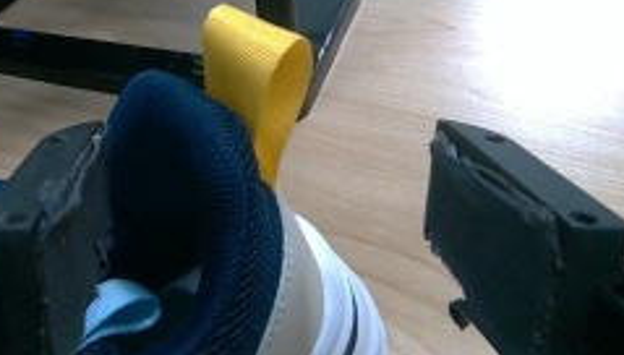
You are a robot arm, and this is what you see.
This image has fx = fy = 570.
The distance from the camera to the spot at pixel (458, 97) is 10.6 inches.
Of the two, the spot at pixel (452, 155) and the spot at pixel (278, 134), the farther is the spot at pixel (278, 134).
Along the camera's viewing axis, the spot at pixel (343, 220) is 8.8 inches out.
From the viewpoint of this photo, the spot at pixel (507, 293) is 3.4 inches away.
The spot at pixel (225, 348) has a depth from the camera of 4.3 inches.
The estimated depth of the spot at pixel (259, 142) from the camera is 4.7 inches.
